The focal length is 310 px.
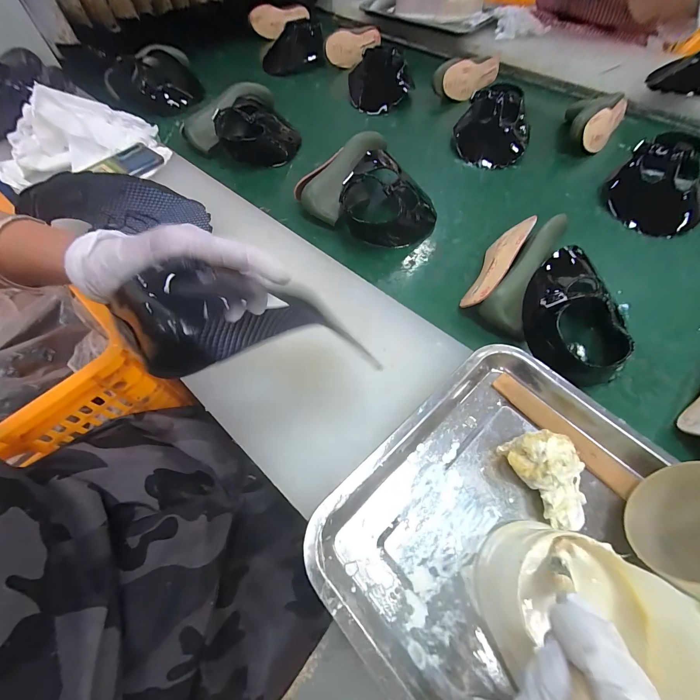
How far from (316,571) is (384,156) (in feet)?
1.915

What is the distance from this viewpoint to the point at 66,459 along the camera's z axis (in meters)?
0.330

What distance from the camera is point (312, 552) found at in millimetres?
234

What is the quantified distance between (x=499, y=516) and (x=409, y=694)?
136 mm

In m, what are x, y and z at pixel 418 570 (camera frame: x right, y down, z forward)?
(0.054, 0.176, 0.243)

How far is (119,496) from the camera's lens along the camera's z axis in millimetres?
292

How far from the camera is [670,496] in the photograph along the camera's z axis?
0.252 metres

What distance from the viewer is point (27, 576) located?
0.179m

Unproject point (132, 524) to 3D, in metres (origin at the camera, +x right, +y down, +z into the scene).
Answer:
(-0.204, 0.163, 0.287)

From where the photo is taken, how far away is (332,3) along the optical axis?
3.291 feet

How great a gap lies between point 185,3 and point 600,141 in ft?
3.452

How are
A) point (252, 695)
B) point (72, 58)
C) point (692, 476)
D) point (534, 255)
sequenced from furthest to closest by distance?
1. point (72, 58)
2. point (534, 255)
3. point (252, 695)
4. point (692, 476)

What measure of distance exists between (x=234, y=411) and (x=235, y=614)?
0.677ft

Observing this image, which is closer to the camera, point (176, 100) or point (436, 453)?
point (436, 453)

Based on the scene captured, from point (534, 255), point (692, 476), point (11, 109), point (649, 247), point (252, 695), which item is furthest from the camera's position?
point (11, 109)

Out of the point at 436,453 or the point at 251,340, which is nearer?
the point at 436,453

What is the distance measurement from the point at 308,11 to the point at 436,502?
1501 millimetres

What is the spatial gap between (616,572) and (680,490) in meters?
0.106

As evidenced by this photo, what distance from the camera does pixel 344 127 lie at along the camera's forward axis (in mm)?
777

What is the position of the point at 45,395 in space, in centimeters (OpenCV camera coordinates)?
(-35.2, 5.3, 35.3)

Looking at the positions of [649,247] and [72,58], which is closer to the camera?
[649,247]

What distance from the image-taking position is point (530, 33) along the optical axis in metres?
0.751

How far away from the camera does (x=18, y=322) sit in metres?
0.486
